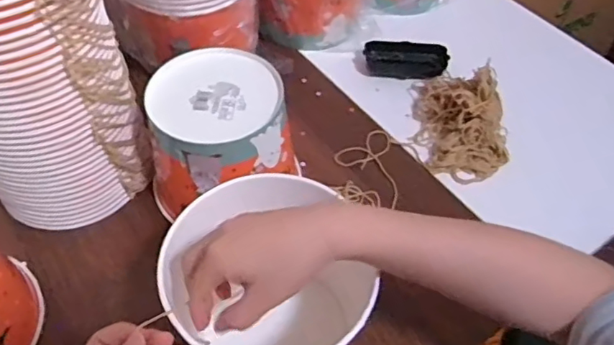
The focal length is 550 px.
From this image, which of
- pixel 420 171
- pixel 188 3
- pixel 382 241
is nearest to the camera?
pixel 382 241

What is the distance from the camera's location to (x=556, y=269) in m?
0.39

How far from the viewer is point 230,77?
1.824ft

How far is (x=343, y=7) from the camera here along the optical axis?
734 mm

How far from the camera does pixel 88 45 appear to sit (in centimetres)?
46.5

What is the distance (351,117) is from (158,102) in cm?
27.0

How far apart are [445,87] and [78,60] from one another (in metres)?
0.43

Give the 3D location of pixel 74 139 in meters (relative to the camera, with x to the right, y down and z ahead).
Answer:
(-0.214, -0.030, 0.508)

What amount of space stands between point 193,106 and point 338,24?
31.1 cm

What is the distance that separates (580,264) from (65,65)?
426 millimetres

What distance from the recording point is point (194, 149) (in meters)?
0.50

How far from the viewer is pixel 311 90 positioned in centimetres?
72.9

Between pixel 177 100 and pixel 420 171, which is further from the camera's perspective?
pixel 420 171

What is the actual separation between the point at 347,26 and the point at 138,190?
0.37 metres

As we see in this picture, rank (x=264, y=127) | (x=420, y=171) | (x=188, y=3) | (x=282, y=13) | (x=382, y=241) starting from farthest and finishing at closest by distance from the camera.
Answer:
(x=282, y=13), (x=420, y=171), (x=188, y=3), (x=264, y=127), (x=382, y=241)

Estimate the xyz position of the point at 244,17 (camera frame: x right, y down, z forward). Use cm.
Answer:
(-7.7, -18.9, 67.3)

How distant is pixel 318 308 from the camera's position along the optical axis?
1.762 feet

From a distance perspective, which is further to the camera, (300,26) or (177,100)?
(300,26)

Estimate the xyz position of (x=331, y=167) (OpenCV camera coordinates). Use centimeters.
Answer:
(2.8, -0.5, 64.8)

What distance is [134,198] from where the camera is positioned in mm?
612

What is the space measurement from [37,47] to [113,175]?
17.0 centimetres

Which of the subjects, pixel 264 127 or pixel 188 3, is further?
pixel 188 3

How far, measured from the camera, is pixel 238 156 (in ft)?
1.66
